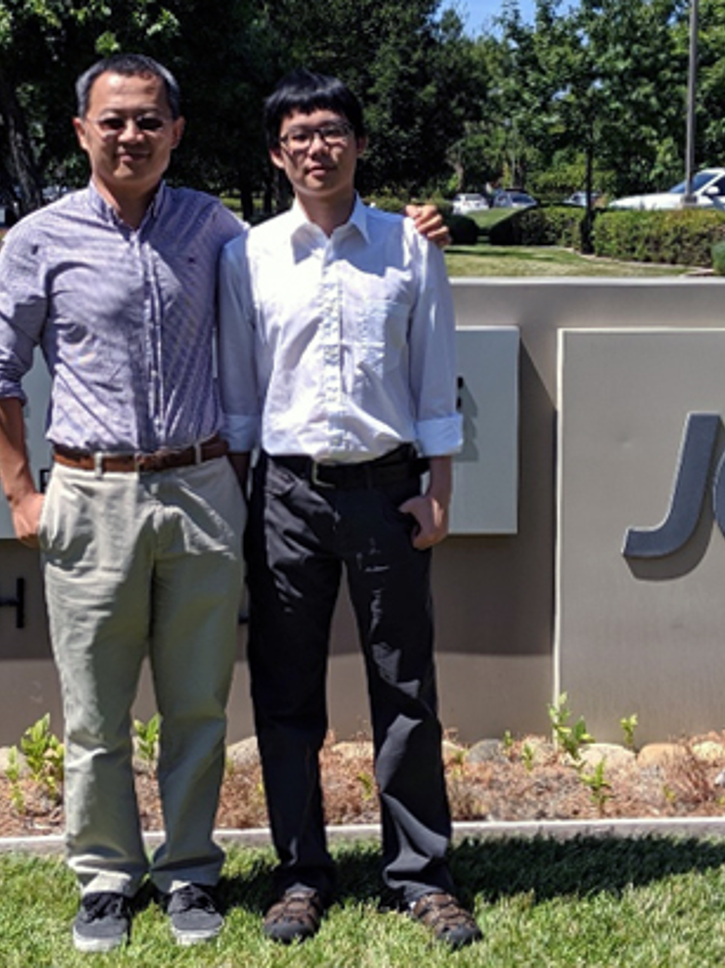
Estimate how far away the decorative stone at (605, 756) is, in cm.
567.2
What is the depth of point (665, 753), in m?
5.682
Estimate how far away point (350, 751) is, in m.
5.645
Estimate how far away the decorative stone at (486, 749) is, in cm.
571.5
